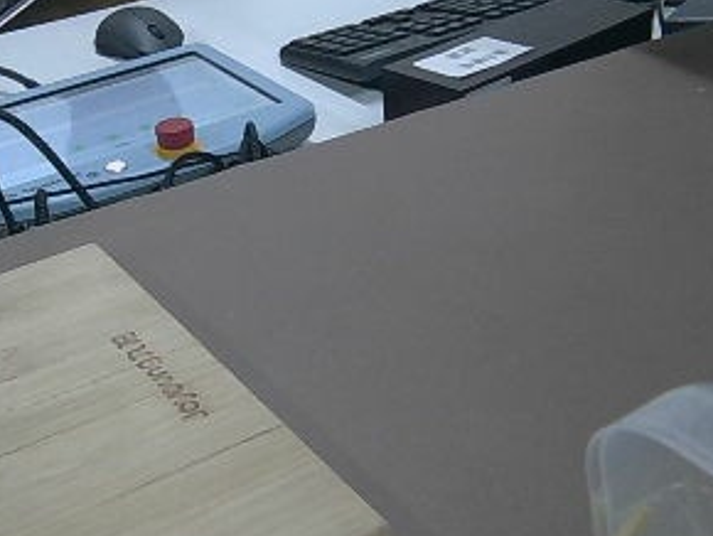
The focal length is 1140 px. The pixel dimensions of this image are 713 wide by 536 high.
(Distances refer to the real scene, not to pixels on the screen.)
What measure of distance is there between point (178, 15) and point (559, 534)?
3.195ft

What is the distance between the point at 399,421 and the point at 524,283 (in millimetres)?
113

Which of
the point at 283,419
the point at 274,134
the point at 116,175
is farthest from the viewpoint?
the point at 274,134

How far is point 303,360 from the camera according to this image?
46.9 cm

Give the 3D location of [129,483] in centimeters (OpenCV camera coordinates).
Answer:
(-7.7, 7.3, 38.2)

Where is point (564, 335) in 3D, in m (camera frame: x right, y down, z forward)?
(0.084, 0.028, 0.476)

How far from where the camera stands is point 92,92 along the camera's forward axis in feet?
3.209

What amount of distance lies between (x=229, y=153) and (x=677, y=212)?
0.315 metres

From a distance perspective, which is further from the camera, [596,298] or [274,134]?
[274,134]

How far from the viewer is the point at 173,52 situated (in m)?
1.042

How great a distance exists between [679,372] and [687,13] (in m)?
0.589

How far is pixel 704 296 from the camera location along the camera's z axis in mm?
497

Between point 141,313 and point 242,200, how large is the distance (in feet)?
0.455

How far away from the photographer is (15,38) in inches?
48.18

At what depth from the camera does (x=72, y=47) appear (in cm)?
118.0

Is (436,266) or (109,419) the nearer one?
(109,419)

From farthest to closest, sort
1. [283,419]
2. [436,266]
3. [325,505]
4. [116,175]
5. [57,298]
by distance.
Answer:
1. [116,175]
2. [436,266]
3. [57,298]
4. [283,419]
5. [325,505]

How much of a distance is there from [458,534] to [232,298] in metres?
0.180

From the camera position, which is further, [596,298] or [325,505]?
[596,298]

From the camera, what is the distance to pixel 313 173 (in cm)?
62.5

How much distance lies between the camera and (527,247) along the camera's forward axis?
542 millimetres

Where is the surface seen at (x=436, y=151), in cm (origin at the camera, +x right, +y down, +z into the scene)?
(4.4, -6.5, 64.2)

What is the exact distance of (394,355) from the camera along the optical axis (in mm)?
469
